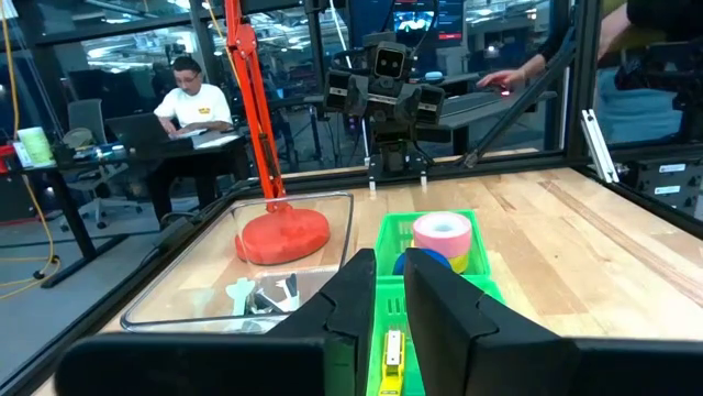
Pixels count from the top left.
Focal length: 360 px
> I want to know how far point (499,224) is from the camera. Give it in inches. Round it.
21 in
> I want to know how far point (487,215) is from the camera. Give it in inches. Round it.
23 in
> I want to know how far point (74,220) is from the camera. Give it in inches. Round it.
105 in
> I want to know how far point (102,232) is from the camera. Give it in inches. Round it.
127 in
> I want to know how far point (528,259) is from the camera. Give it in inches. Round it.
17 in
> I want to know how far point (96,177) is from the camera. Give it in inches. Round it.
131 in
